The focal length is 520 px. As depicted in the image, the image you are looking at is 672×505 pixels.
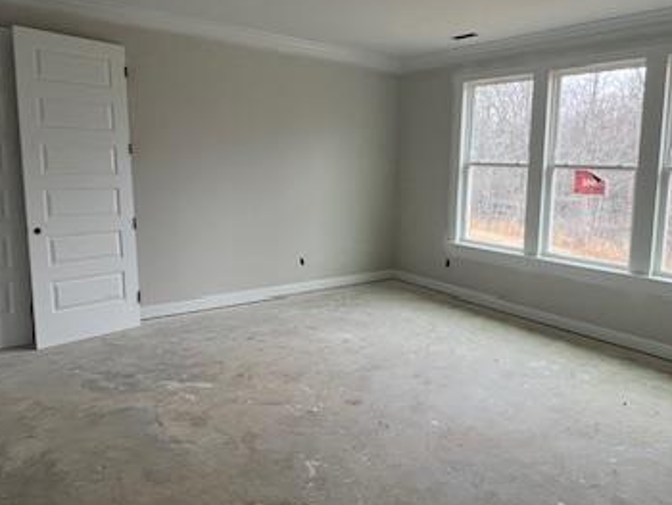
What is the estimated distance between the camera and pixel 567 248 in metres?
4.52

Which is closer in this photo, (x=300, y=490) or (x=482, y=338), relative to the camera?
(x=300, y=490)

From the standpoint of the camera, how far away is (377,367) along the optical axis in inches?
146

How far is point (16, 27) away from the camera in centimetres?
378

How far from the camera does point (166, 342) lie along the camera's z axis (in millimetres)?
4258

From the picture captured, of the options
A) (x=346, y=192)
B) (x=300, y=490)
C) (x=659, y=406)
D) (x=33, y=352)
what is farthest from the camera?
(x=346, y=192)

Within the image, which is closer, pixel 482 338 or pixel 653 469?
pixel 653 469

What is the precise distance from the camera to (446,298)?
18.2ft

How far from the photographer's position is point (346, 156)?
5780mm

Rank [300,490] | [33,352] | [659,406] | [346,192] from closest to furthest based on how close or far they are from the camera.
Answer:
[300,490], [659,406], [33,352], [346,192]

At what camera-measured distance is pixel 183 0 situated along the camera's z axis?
160 inches

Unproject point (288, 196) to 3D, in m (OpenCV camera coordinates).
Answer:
(-0.46, -0.60, 5.47)

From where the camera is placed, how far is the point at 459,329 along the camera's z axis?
177 inches

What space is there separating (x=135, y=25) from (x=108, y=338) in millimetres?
2570

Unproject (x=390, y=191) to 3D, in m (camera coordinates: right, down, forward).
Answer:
(0.70, -0.77, 6.25)

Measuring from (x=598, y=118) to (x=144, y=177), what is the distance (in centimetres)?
394

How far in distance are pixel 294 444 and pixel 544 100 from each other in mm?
3629

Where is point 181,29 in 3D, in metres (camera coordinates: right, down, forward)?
(-1.32, -1.96, 4.56)

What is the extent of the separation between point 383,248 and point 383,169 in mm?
963

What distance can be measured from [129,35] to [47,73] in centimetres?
75

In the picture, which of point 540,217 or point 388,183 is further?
point 388,183

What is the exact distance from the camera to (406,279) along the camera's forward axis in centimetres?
628

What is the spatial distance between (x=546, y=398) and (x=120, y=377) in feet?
9.11
